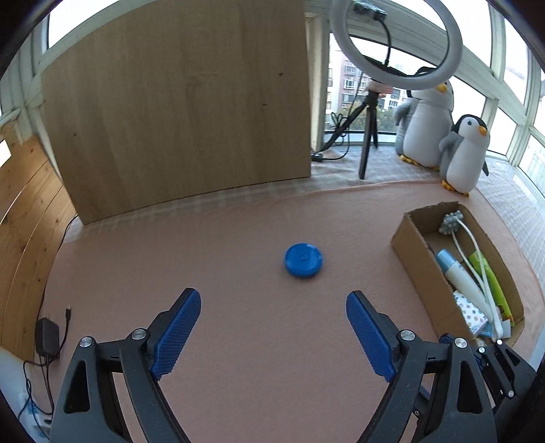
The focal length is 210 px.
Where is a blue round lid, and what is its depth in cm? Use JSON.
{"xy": [303, 259], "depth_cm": 26.7}
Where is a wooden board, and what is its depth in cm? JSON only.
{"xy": [178, 99], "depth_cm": 26.7}
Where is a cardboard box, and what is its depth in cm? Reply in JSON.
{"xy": [417, 240], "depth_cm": 22.3}
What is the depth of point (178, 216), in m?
0.346
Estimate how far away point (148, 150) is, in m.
0.305
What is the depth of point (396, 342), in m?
0.064
